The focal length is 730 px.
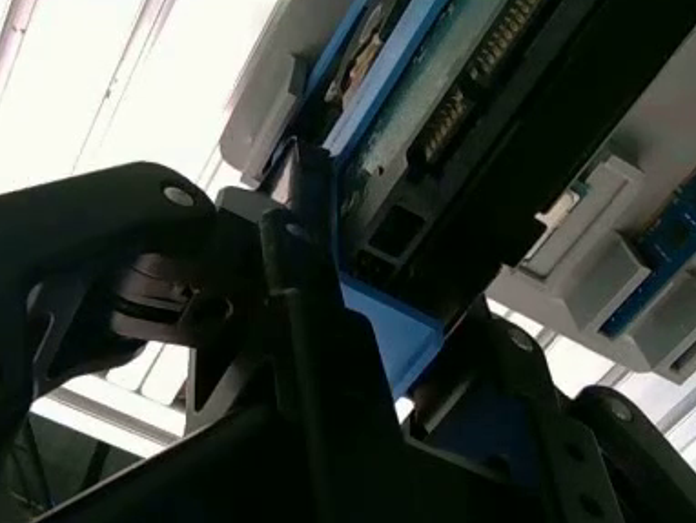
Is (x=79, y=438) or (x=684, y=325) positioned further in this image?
(x=79, y=438)

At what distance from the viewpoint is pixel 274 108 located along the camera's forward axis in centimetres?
24.3

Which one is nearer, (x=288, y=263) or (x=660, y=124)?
(x=288, y=263)

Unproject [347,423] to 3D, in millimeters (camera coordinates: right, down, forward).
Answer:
(0, 18, 79)

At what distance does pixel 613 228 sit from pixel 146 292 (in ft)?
0.724

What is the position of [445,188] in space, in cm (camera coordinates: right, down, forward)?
(1.4, -1.1, 10.8)

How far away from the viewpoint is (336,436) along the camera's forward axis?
76 millimetres

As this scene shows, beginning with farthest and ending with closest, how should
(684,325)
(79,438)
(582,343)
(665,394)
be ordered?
(79,438) → (665,394) → (582,343) → (684,325)

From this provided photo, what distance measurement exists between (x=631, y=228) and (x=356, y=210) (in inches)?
7.44

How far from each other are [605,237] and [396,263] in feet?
0.621

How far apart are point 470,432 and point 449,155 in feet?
0.140

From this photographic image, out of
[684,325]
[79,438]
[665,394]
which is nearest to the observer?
[684,325]

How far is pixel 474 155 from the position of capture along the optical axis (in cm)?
10.4

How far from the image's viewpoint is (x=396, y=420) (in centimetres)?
8.3

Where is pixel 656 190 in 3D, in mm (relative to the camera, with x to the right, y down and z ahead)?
(114, -26, 271)

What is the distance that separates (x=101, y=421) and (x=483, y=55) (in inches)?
11.37

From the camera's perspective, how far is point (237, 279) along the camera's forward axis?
0.361 feet

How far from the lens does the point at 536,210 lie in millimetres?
106

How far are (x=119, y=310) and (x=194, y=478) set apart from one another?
36mm

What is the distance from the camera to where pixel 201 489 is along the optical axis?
0.072m

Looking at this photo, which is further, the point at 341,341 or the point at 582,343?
the point at 582,343

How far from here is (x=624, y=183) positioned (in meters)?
0.260

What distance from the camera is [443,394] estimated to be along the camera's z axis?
0.414ft
